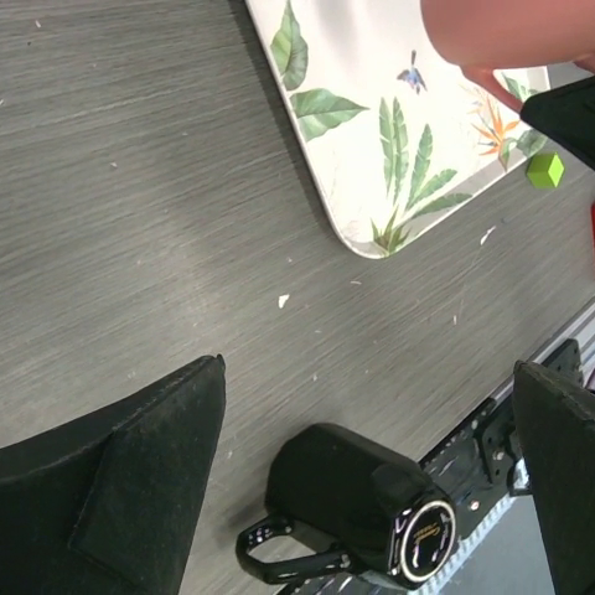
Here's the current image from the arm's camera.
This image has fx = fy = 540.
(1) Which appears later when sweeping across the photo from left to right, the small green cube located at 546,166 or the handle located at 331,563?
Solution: The small green cube.
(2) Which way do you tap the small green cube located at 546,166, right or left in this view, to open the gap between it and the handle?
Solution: Right.
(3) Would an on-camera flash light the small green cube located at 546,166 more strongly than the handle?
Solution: No.
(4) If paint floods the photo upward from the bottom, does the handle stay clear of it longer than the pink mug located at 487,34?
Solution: No.
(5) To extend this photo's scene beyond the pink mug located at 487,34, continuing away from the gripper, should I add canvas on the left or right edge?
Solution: Right.
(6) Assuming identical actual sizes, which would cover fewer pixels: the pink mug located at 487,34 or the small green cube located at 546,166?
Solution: The small green cube.
